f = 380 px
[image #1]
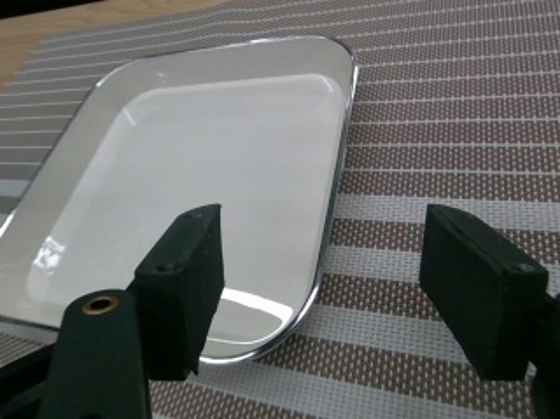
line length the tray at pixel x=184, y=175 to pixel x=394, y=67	112 millimeters
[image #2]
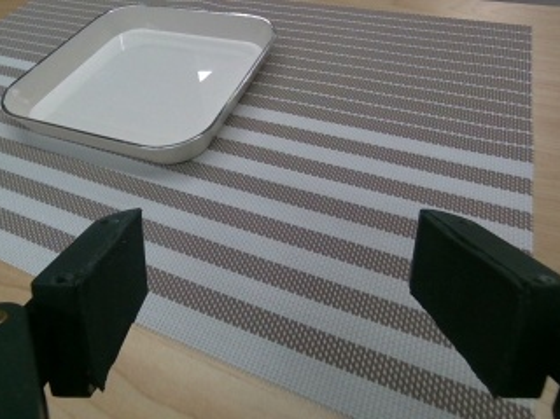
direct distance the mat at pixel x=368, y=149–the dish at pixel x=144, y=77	168 millimeters
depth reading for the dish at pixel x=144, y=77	268 millimeters
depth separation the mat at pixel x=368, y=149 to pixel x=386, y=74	43 millimeters
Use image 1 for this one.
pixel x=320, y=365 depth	120 millimeters
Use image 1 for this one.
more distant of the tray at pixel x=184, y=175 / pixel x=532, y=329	The tray at pixel x=184, y=175
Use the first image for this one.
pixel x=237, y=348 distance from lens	131 millimeters
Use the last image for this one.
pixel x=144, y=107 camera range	246 millimeters
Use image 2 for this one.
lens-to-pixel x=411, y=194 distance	196 millimeters
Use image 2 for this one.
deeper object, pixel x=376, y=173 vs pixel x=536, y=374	Pixel x=376, y=173
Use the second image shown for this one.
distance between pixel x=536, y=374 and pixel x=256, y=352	99 millimeters
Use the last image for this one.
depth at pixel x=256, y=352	149 millimeters
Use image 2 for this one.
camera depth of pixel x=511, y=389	72 millimeters
